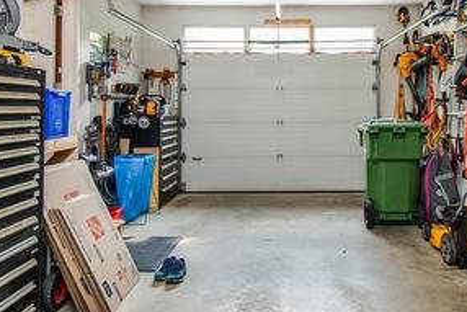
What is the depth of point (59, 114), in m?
2.715
